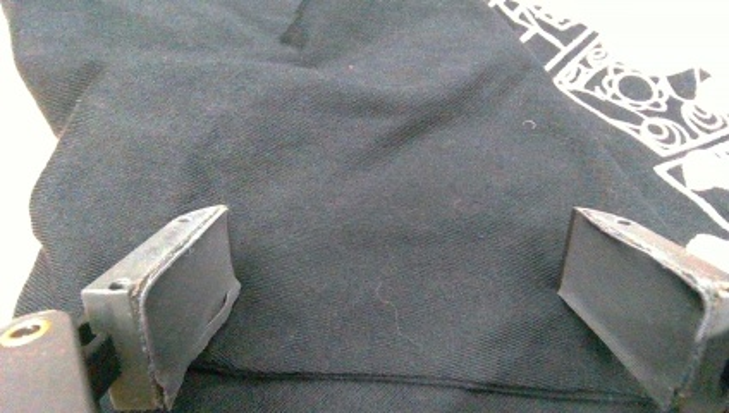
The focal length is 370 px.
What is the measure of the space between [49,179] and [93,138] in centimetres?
1.6

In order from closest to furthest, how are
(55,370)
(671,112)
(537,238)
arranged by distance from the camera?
(55,370) → (537,238) → (671,112)

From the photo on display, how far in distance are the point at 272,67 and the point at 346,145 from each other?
3.8cm

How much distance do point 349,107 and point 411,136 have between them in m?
0.023

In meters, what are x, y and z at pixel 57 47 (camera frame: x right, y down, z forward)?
(-0.110, -0.057, 0.132)

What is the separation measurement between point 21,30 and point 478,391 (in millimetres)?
203

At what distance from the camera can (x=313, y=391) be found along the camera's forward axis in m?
0.089

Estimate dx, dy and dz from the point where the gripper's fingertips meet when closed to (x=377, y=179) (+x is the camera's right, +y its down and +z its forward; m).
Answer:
(-0.006, -0.016, 0.001)

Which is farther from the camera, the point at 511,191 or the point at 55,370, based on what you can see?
the point at 511,191

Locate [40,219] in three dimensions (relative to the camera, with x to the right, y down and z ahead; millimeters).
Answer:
(-81, 3, 92)

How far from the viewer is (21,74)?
129mm

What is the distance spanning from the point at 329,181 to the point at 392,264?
0.105ft

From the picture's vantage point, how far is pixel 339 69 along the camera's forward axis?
0.453 feet

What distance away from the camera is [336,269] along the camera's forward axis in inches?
4.02

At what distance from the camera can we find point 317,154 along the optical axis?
0.118 metres

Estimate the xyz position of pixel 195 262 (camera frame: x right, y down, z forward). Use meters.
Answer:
(-0.033, 0.011, 0.073)

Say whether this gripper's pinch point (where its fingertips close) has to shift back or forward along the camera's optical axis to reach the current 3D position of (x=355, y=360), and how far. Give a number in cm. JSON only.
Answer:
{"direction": "back", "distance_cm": 2.2}

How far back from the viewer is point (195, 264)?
0.073 metres

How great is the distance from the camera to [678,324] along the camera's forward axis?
6.2 centimetres

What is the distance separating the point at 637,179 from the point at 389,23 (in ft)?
0.356

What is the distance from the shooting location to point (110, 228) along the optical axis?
0.295ft

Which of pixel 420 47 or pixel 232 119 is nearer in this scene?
pixel 232 119

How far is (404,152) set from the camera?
12.0 cm

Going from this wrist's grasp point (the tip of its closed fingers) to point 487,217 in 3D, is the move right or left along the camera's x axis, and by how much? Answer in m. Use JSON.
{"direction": "right", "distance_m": 0.026}

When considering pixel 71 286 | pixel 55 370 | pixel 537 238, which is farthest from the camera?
pixel 537 238

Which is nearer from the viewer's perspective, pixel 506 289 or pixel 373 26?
pixel 506 289

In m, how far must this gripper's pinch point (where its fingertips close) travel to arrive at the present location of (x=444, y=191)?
0.019
